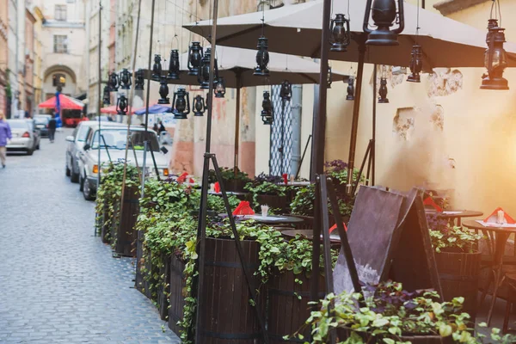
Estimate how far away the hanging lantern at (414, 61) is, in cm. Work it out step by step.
Edge pixels: (418, 44), (413, 82)
Real size ≈ 33.7 cm
Apparent size = √((418 - 413)² + (82 - 44)²) = 38 px
Focal length ≈ 920 px
Distance = focal length × real size / apparent size = 920 × 33.7 / 38 = 815.9 cm
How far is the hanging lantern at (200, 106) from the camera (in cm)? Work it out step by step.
Edge pixels: (199, 94), (199, 116)
Real size ≈ 31.1 cm
Apparent size = 116 - 94 = 22 px
Distance = focal length × real size / apparent size = 920 × 31.1 / 22 = 1300.5 cm
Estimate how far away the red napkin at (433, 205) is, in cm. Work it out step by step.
Edge pixels: (426, 197), (440, 212)
Real size ≈ 20.4 cm
Apparent size = √((440 - 426)² + (212 - 197)²) = 21 px
Distance = focal length × real size / apparent size = 920 × 20.4 / 21 = 893.7 cm
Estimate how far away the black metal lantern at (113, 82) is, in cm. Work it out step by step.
Edge pixels: (112, 72), (113, 91)
Real size ≈ 34.7 cm
Apparent size = √((113 - 112)² + (91 - 72)²) = 19 px
Distance = focal length × real size / apparent size = 920 × 34.7 / 19 = 1680.2 cm
